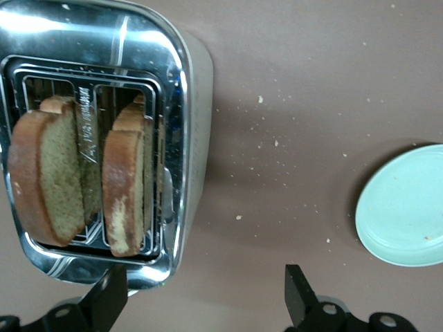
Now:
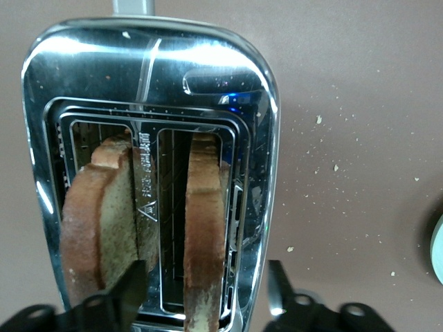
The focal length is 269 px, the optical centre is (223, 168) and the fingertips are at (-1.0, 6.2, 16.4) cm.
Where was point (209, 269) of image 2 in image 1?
[121, 183]
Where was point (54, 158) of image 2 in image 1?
[9, 107]
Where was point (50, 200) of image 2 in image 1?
[6, 142]
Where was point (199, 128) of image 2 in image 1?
[127, 85]
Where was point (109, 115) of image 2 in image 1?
[56, 72]
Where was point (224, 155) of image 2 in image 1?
[147, 108]
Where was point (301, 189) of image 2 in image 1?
[247, 162]
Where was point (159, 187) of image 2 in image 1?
[98, 135]
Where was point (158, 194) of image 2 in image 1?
[98, 140]
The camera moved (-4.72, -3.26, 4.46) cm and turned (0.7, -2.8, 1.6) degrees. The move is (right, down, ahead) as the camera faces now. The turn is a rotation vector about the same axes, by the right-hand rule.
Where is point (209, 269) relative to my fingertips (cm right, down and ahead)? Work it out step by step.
Same point in image 1: (121, 183)
Lens distortion: small
With the camera's turn undone = (121, 183) rotated by (-0.7, 2.8, -1.6) degrees = (136, 189)
Disparity in y = 189 - 269 = -80 px
Pixels from centre = 189 - 168 = 21 px
Depth = (focal length * move down - pixels from centre * move ahead) / disparity = (269 * (-3.26) - 21 * 4.46) / (-80) = (-876.94 - 93.66) / (-80) = -970.6 / (-80) = 12.1 cm
Right of the camera = (x - centre x) * depth / focal length = (209 - 223) * 12.1 / 269 = -0.6 cm
Down from the camera = (y - centre y) * depth / focal length = (269 - 168) * 12.1 / 269 = 4.5 cm
Offset = (right, down, depth) - fingertips = (-0.6, 4.5, 12.1) - (-1.0, 6.2, 16.4) = (0.4, -1.7, -4.3) cm
Would the fingertips close on that exact spot? no
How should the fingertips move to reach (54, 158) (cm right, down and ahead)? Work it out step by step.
Same point in image 1: (9, 107)
Lens distortion: small
With the camera's turn undone = (9, 107) rotated by (-0.7, 2.8, -1.6) degrees = (29, 118)
Disparity in y = 118 - 158 = -40 px
Pixels from centre = 118 - 168 = -50 px
Depth = (focal length * move down - pixels from centre * move ahead) / disparity = (269 * (-3.26) - (-50) * 4.46) / (-40) = (-876.94 - (-223)) / (-40) = -653.94 / (-40) = 16.3 cm
Right of the camera = (x - centre x) * depth / focal length = (54 - 223) * 16.3 / 269 = -10.2 cm
Down from the camera = (y - centre y) * depth / focal length = (158 - 168) * 16.3 / 269 = -0.6 cm
Offset = (right, down, depth) - fingertips = (-10.2, -0.6, 16.3) - (-1.0, 6.2, 16.4) = (-9.2, -6.8, -0.1) cm
Would the fingertips close on that exact spot? no
